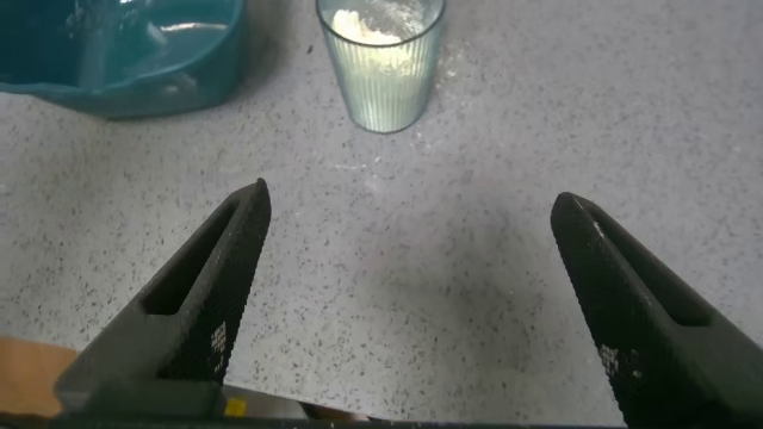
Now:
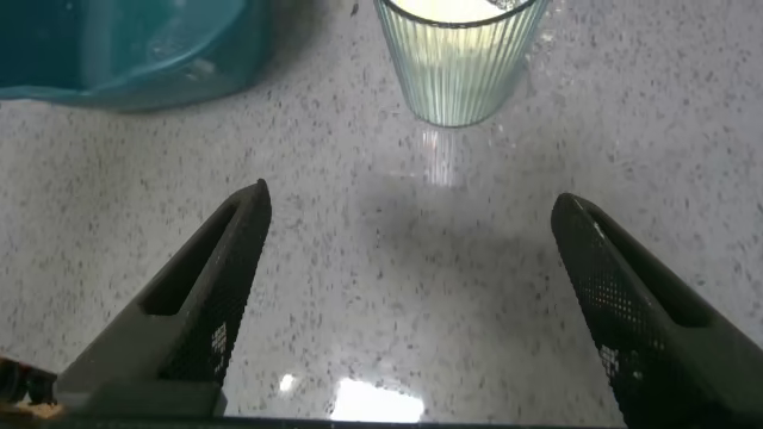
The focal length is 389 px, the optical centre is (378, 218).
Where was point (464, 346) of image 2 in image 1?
[393, 292]
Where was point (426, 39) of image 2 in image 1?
[357, 57]
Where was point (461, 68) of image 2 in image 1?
[384, 79]
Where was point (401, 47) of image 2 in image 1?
[342, 65]
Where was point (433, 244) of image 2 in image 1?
[369, 218]
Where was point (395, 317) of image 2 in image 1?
[339, 274]
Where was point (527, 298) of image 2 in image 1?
[440, 255]
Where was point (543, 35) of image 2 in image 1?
[448, 72]
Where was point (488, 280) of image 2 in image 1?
[411, 243]
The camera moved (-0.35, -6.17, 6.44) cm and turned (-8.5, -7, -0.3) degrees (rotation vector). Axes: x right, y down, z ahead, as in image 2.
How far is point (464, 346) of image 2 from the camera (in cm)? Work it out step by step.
Match in image 1: (393, 292)
Lens distortion: small
Corrected for the turn = (393, 292) rotated by (8.5, 7, 0.3) degrees = (440, 234)
Disparity in y = 234 - 346 = -112 px
Pixels from centre = 234 - 218 = 16 px
Depth = (focal length * move down - pixels from centre * move ahead) / disparity = (389 * (-6.17) - 16 * 6.44) / (-112) = (-2400.13 - 103.04) / (-112) = -2503.17 / (-112) = 22.3 cm
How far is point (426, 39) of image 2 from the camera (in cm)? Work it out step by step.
Match in image 1: (357, 57)
Lens distortion: small
Corrected for the turn = (357, 57) rotated by (8.5, 7, 0.3) degrees = (406, -16)
Disparity in y = -16 - 39 = -55 px
Pixels from centre = -16 - 218 = -234 px
Depth = (focal length * move down - pixels from centre * move ahead) / disparity = (389 * (-6.17) - (-234) * 6.44) / (-55) = (-2400.13 - (-1506.96)) / (-55) = -893.17 / (-55) = 16.2 cm
